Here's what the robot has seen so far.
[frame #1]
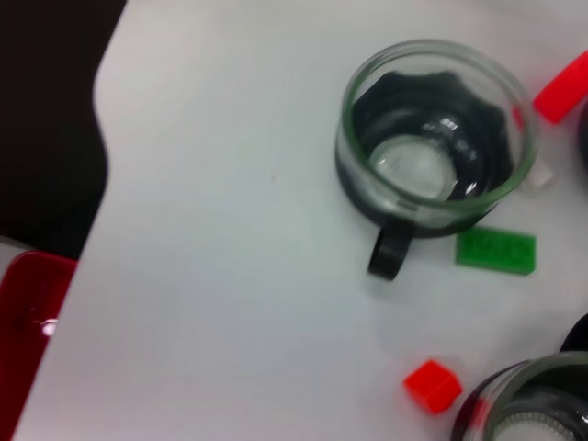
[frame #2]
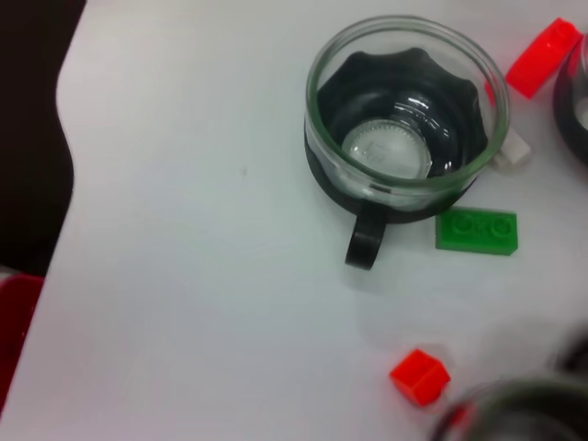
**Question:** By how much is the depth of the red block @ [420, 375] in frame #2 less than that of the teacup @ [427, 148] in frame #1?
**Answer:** 5.3 cm

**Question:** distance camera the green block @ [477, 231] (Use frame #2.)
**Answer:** About 24.0 cm

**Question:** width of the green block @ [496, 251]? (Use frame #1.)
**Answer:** About 1.9 cm

